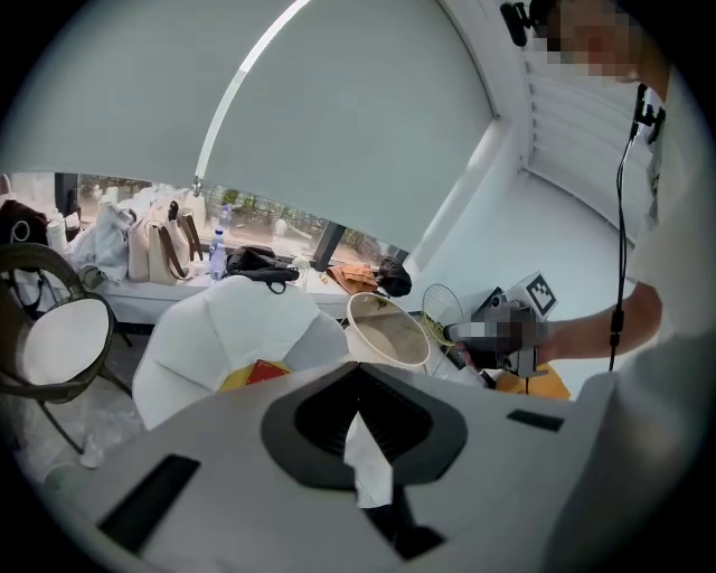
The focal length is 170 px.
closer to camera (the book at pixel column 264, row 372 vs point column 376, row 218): The book at pixel column 264, row 372
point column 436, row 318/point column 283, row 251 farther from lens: Point column 436, row 318
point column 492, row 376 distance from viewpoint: 1802 millimetres
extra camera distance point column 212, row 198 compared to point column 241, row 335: 243 millimetres
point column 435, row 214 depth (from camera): 1520 millimetres
